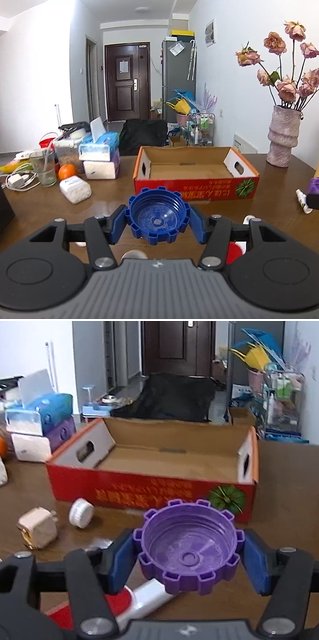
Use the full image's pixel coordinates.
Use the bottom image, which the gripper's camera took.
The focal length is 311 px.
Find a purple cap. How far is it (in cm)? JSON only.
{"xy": [191, 551], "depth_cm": 13.8}
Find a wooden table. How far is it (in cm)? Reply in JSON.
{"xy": [305, 512], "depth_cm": 47.4}
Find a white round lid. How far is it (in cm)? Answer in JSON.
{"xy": [81, 512], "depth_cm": 41.2}
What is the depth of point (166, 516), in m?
0.144
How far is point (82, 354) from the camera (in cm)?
286.0
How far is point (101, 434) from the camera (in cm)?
63.2
